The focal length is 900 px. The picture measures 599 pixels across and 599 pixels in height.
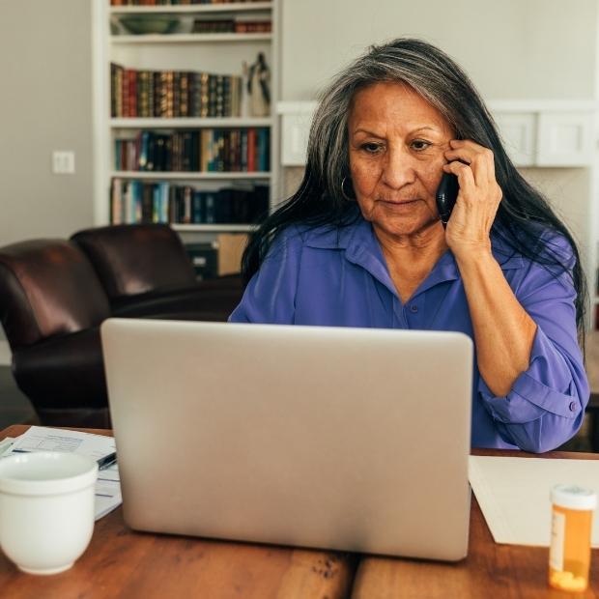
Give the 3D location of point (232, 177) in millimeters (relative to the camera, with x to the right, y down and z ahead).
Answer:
(-408, -742, 5477)

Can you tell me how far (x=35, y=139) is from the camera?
5.55 meters

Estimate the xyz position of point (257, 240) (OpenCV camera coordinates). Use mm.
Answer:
(-80, -113, 1710)

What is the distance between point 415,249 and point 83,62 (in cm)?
428

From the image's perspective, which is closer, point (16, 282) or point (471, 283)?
point (471, 283)

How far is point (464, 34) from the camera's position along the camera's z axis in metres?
5.00

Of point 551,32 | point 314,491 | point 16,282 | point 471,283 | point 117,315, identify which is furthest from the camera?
point 551,32

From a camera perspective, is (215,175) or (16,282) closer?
(16,282)

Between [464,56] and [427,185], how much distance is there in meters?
3.72

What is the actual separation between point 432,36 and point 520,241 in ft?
12.2

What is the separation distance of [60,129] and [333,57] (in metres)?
1.73

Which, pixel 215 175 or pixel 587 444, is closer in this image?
pixel 587 444

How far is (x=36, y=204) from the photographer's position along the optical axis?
220 inches

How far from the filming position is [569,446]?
3.47 m

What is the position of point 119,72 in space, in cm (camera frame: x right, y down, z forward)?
(-110, -138, 550)

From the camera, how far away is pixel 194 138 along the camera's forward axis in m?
5.50

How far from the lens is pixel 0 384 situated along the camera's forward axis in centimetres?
500

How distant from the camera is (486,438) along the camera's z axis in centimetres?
147

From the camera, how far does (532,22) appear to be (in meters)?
4.97

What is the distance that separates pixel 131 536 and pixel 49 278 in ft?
7.78

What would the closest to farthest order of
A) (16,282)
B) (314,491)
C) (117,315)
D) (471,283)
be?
1. (314,491)
2. (471,283)
3. (16,282)
4. (117,315)

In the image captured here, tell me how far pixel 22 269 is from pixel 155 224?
1.68 meters

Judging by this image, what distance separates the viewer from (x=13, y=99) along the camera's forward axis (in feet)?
18.1
